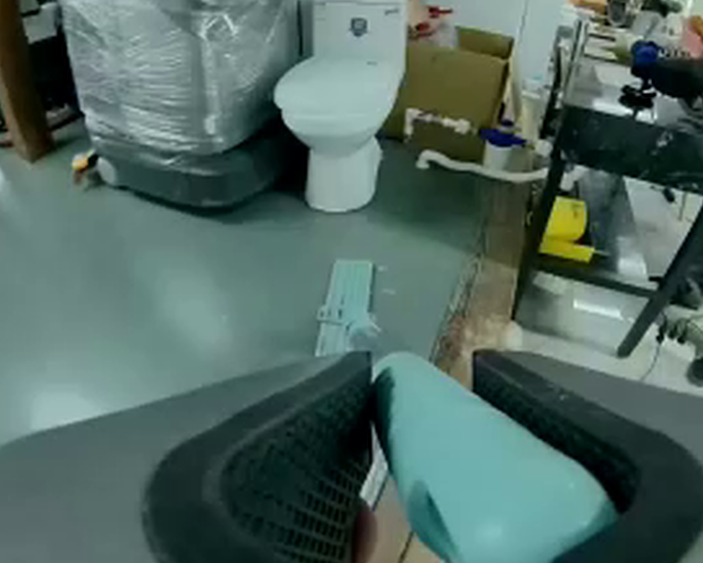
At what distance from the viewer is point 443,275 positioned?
126.1 centimetres

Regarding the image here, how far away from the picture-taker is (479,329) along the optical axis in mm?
1112

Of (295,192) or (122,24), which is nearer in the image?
(122,24)

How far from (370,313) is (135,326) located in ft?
2.230

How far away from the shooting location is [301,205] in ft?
4.887

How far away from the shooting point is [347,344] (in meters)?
1.083

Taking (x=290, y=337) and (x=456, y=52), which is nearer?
(x=290, y=337)

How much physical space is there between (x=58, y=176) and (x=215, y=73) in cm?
107.4

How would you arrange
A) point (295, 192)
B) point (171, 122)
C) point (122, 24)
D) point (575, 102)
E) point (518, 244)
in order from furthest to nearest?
point (295, 192)
point (518, 244)
point (171, 122)
point (122, 24)
point (575, 102)

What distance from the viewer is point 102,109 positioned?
4.028 feet

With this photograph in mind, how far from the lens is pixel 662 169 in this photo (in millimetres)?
762

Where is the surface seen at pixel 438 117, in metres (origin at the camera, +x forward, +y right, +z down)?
(1.602, 0.377, -0.720)

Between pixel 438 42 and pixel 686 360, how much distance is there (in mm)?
1761

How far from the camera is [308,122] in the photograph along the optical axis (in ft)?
3.681

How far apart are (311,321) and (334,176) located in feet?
1.707

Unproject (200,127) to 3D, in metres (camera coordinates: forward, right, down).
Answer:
(1.160, -0.492, -0.460)

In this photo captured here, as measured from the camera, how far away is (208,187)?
130.3cm

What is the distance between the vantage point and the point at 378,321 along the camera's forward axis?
1.156 metres

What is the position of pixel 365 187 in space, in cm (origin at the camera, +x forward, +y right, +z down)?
(144.3, 4.9, -34.8)

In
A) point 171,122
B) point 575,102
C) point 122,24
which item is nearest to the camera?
point 575,102

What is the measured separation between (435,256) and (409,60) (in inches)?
34.94

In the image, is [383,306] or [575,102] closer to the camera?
[575,102]

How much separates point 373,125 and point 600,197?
992 mm
